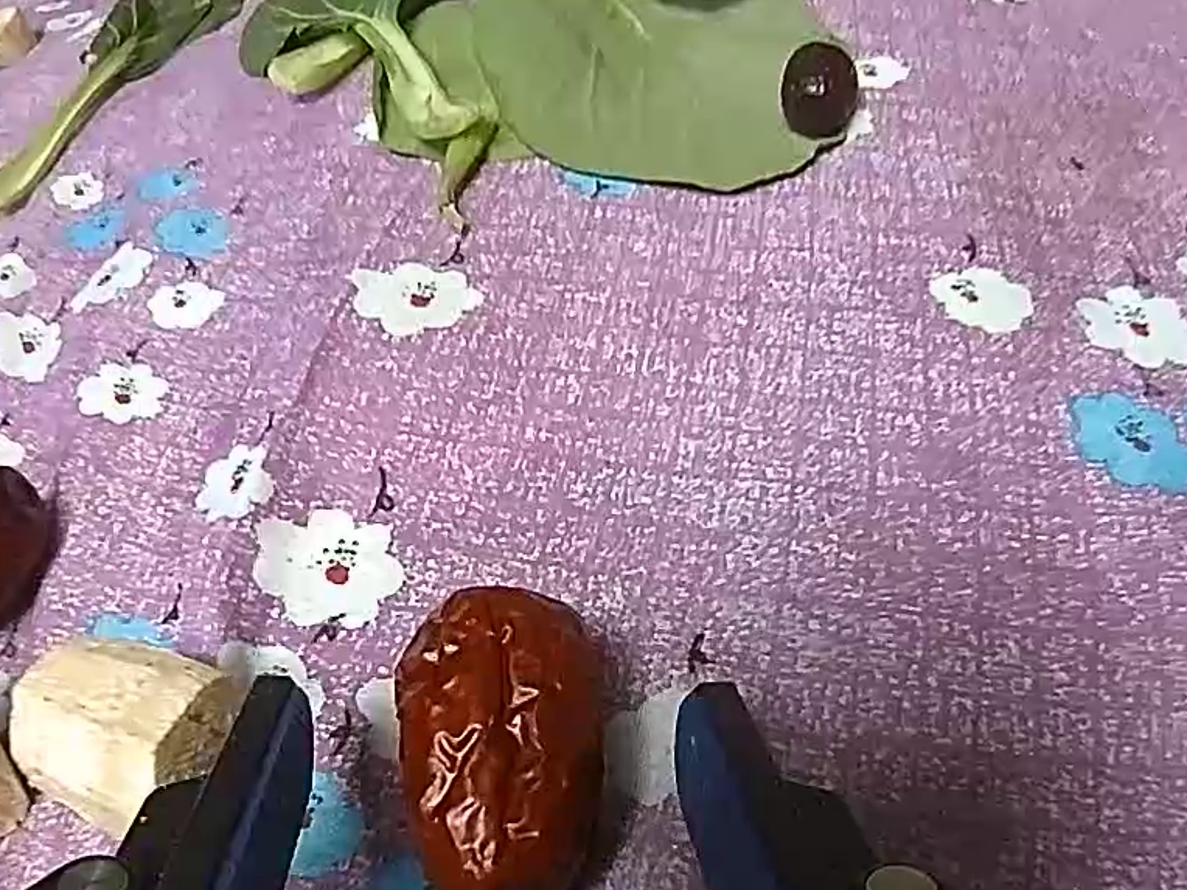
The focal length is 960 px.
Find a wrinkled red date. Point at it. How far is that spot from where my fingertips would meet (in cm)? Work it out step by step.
Where the fingertips would meet: pixel (495, 716), depth: about 12.9 cm
Wrinkled red date: pixel (502, 747), depth: about 11.3 cm
Forward = object depth - fingertip depth = 11.3 - 12.9 = -1.6 cm
Right of the fingertips: about 0.1 cm
Down from the fingertips: about -0.1 cm
Total distance = sqrt(forward^2 + right^2 + down^2) = sqrt((-1.6)^2 + 0.1^2 + (-0.1)^2) = 1.6 cm
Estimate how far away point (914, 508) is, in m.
0.146
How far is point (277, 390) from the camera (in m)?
0.189
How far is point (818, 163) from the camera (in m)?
0.208
